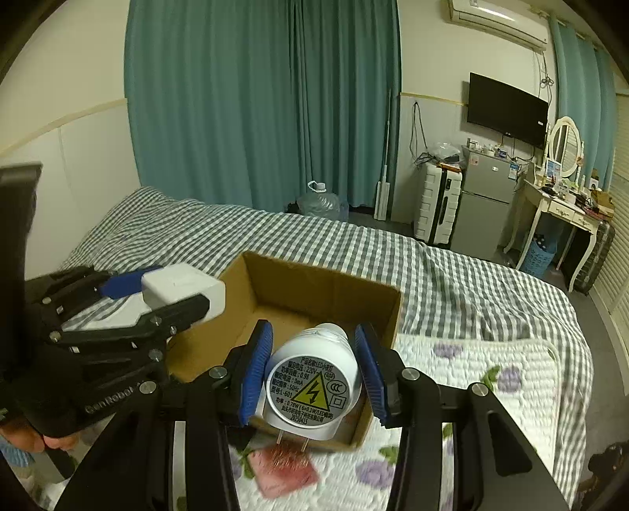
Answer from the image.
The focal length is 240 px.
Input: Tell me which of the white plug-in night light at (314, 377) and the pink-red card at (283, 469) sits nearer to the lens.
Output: The white plug-in night light.
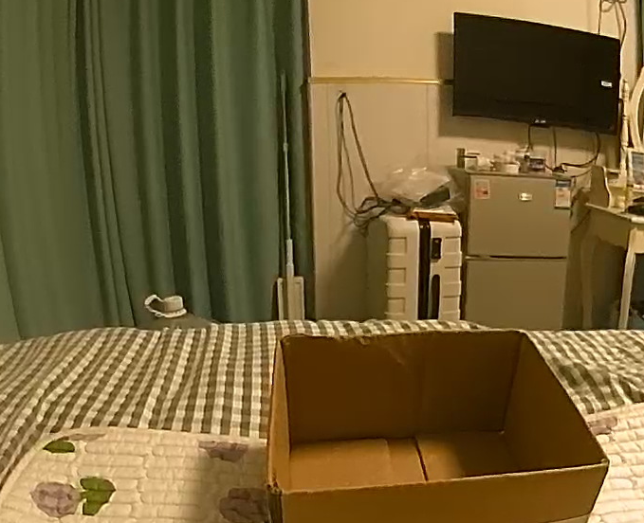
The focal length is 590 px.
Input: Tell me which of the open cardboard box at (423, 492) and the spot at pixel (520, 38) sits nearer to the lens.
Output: The open cardboard box at (423, 492).
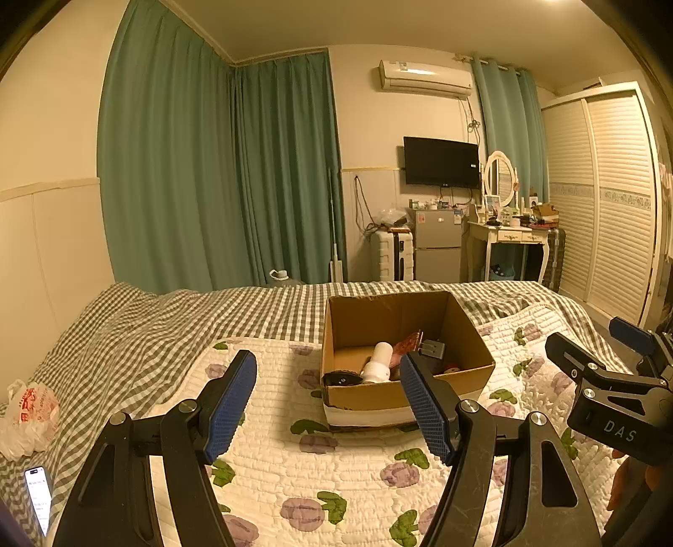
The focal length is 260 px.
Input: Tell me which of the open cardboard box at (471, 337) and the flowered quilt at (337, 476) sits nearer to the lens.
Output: The flowered quilt.
